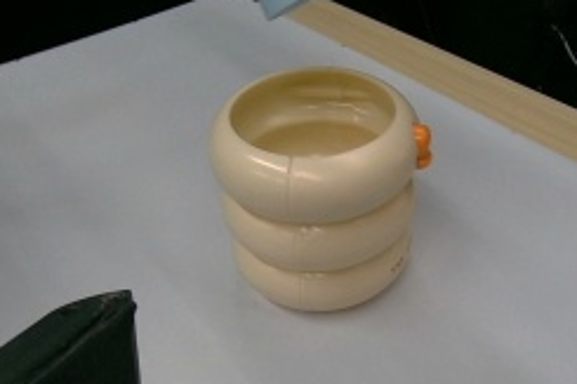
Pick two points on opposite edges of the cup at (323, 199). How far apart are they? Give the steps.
Actual size: about 12.8 cm
Endpoints: (311, 70), (335, 309)
Size in pixels = sqrt((335 - 311)^2 + (309 - 70)^2) = 240 px
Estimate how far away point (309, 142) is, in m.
0.298
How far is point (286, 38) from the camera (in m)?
0.512
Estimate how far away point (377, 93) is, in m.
0.263
